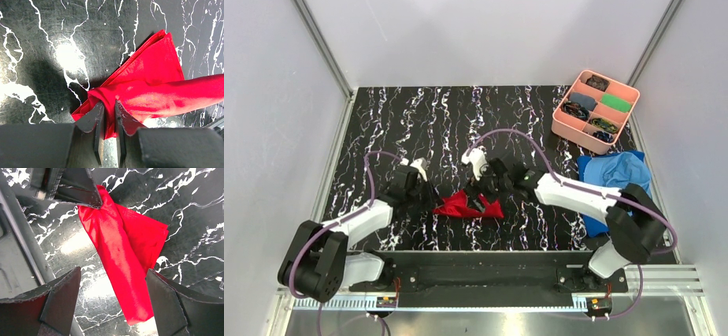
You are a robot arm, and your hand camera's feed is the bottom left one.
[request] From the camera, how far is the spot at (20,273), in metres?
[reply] I'd estimate 0.283 metres.
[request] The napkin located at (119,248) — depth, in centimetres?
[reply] I'd say 20.1 centimetres.
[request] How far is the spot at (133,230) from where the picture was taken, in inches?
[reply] Maybe 9.2 inches.
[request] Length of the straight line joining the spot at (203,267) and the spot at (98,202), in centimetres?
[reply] Around 19.5 centimetres, point to point.
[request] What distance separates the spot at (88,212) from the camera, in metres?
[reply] It's about 0.219 metres away.
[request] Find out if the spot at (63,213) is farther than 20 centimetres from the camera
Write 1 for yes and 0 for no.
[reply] 1
